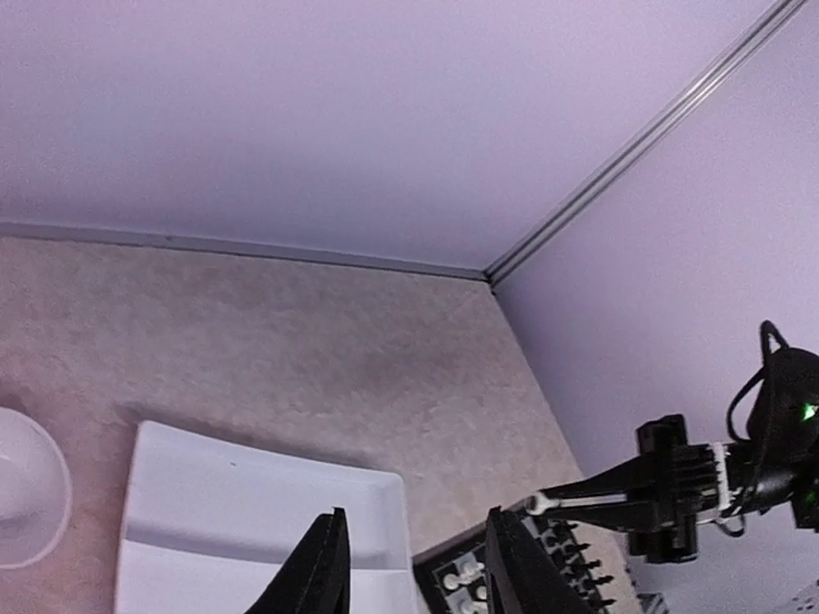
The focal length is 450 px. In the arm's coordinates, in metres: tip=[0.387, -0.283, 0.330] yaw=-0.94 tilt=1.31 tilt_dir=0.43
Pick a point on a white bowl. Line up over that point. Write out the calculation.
White bowl: at (35, 480)
Going straight down, the gripper lands at: (181, 601)
Gap right in the image ≈ -0.140 m
Gap up in the image ≈ 0.050 m
Image right, in the arm's axes = (cos(yaw), sin(yaw)) = (cos(-0.94), sin(-0.94)) = (0.590, -0.808)
Image up, in the arm's axes = (-sin(yaw), cos(yaw)) = (0.808, 0.590)
Move = gap right × image right + gap up × image up = -0.140 × (0.590, -0.808) + 0.050 × (0.808, 0.590) = (-0.042, 0.143) m
Target = tip + move = (0.387, -0.283) + (-0.042, 0.143) = (0.345, -0.140) m
Distance to move = √((-0.042)² + 0.143²) = 0.149 m
Already lined up (within 0.02 m)? 0.149 ≥ 0.02, so no
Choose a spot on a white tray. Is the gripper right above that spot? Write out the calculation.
White tray: at (220, 511)
Going straight down, the gripper lands at: (181, 601)
Gap right in the image ≈ 0.019 m
Gap up in the image ≈ 0.091 m
Image right, in the arm's axes = (cos(yaw), sin(yaw)) = (cos(-0.94), sin(-0.94)) = (0.590, -0.808)
Image up, in the arm's axes = (-sin(yaw), cos(yaw)) = (0.808, 0.590)
Move = gap right × image right + gap up × image up = 0.019 × (0.590, -0.808) + 0.091 × (0.808, 0.590) = (0.085, 0.038) m
Target = tip + move = (0.387, -0.283) + (0.085, 0.038) = (0.472, -0.245) m
Distance to move = √(0.085² + 0.038²) = 0.093 m
Lined up (within 0.02 m)? 0.093 ≥ 0.02, so no
